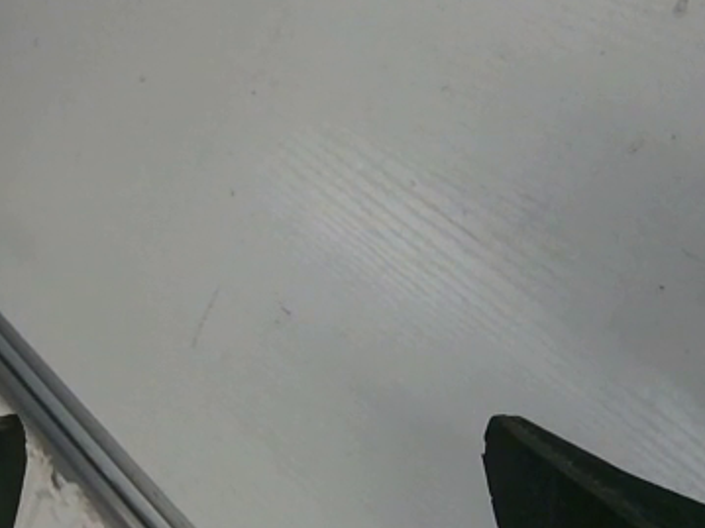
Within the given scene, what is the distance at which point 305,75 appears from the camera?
294 mm

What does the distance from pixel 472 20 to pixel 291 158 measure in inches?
3.26

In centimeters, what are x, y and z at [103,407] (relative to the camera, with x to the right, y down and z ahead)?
(-12.4, 7.1, 37.0)

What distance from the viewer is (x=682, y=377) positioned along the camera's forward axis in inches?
8.95

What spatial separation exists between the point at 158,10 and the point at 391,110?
0.421 feet

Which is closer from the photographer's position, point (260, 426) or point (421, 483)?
point (421, 483)

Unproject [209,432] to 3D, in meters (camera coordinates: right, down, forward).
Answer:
(-0.063, 0.074, 0.330)

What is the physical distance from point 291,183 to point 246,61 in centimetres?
5.4

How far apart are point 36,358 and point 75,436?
50mm

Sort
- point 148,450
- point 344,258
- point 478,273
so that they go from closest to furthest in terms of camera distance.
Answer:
point 478,273
point 344,258
point 148,450

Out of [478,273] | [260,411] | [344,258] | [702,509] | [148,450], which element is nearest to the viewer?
[702,509]

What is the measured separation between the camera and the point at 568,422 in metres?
0.24

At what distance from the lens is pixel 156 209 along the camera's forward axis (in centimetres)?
34.2

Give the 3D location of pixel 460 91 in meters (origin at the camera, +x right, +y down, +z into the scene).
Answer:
(0.034, -0.056, 0.261)

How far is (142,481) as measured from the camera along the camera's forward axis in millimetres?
356

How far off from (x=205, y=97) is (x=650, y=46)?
172 millimetres

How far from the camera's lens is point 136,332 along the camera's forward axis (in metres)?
0.35

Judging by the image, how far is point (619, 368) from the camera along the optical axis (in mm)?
236

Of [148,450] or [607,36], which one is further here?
[148,450]

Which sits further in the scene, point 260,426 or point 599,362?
point 260,426

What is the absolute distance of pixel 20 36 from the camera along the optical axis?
15.41 inches

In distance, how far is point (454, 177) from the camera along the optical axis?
263 millimetres
